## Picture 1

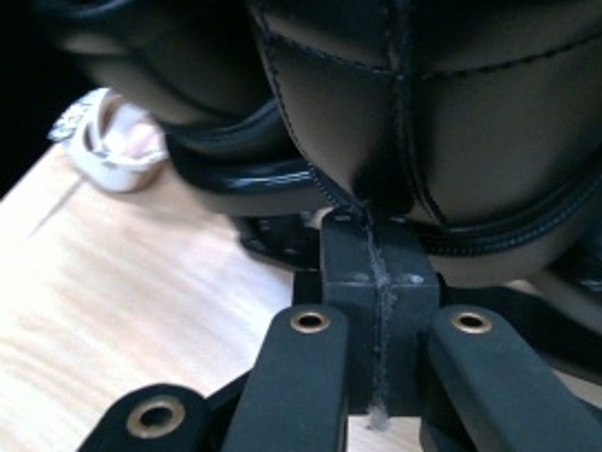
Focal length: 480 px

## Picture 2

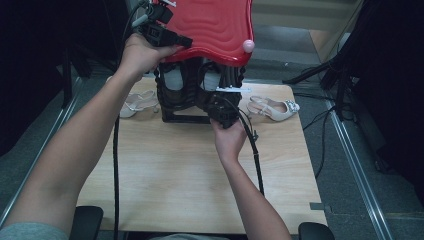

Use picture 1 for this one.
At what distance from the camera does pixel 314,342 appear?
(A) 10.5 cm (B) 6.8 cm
B
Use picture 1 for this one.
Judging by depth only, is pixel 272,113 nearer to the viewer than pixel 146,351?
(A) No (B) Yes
B
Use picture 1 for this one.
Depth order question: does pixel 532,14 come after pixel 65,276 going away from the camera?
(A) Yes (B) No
B
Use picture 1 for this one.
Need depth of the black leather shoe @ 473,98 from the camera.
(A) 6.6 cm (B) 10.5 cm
A
